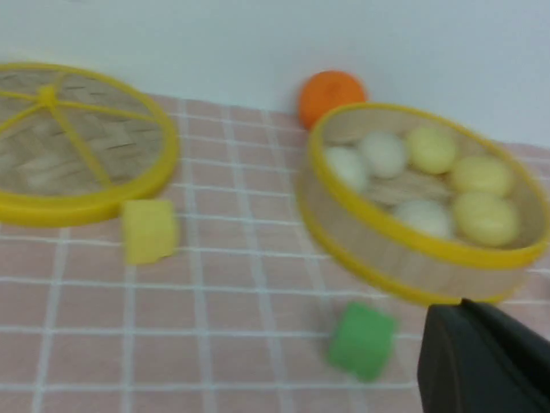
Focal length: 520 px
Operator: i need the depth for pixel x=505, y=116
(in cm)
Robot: Roughly 67.1 centimeters.
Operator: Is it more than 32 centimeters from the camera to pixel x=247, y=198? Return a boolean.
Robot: True
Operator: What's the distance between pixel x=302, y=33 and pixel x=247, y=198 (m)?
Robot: Roughly 0.200 meters.
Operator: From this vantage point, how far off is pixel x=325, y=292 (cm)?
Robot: Roughly 42.9 centimeters.
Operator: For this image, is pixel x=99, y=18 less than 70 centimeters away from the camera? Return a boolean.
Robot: True
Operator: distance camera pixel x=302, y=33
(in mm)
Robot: Roughly 562 millimeters.
